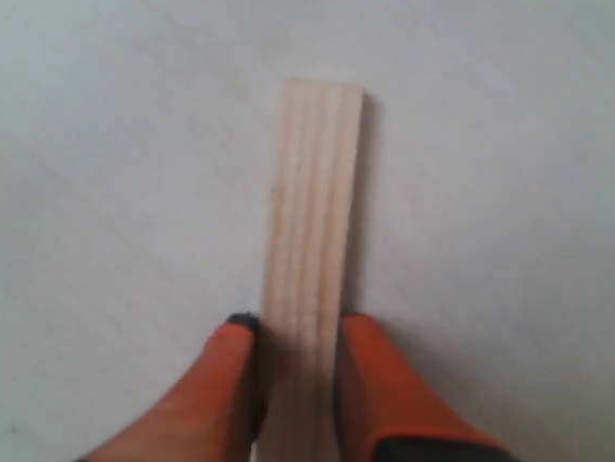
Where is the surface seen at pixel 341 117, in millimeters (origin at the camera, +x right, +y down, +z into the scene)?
(7, -22, 104)

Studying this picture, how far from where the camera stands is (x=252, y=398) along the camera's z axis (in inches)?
4.45

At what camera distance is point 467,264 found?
11.7cm

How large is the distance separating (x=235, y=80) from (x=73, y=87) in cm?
3.4

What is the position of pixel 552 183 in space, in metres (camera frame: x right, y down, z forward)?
(0.052, -0.010, 0.113)

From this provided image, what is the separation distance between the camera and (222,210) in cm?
11.4

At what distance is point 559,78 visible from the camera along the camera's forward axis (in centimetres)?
10.9

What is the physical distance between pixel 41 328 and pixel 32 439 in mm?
28

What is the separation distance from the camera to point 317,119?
4.07 inches

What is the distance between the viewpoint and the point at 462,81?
0.357 feet

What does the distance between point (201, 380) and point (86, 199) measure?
5.1cm

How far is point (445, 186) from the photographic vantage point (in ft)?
0.372

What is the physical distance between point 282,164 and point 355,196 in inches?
0.72

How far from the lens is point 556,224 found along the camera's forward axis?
0.115 meters

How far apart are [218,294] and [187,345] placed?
0.014 meters

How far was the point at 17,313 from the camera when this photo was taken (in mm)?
119

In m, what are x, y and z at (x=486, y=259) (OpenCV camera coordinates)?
(0.039, 0.006, 0.117)

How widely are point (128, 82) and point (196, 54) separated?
1.5cm
